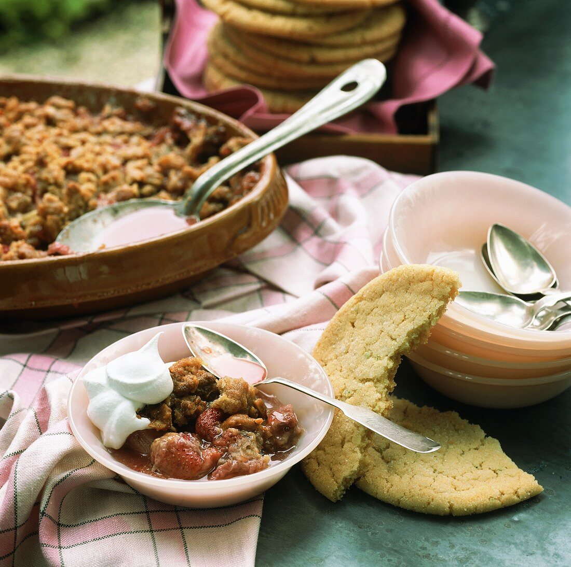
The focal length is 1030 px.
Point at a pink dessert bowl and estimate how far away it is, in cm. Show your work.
Position in the image: (175, 351)
Endpoints: (74, 433), (332, 394)
Size in pixels = √((332 - 74)² + (433 - 394)²) = 261 px
Real size ≈ 11.7 cm
Distance from the camera = focal length × real size / size in pixels = 1030 × 11.7 / 261 = 46.2 cm
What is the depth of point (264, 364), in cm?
49.4
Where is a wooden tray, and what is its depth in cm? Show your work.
Position in the image: (376, 146)
Endpoints: (275, 152), (439, 142)
Size in pixels = √((439 - 275)² + (152 - 142)²) = 164 px
Real size ≈ 11.2 cm
Distance from the camera = focal length × real size / size in pixels = 1030 × 11.2 / 164 = 70.3 cm
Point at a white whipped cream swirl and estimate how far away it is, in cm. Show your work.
Position in the image: (126, 391)
Endpoints: (103, 444), (161, 332)
Size in pixels = √((161 - 103)² + (444 - 332)²) = 126 px
Real size ≈ 5.5 cm
Distance from the camera = focal length × real size / size in pixels = 1030 × 5.5 / 126 = 45.0 cm
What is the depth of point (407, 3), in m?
0.777
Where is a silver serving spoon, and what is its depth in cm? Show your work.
Position in the image: (236, 161)
Endpoints: (72, 248), (384, 73)
Size in pixels = √((384 - 72)² + (248 - 73)²) = 358 px
Real size ≈ 21.0 cm
Distance from the camera = focal length × real size / size in pixels = 1030 × 21.0 / 358 = 60.4 cm
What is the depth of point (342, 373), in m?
0.482
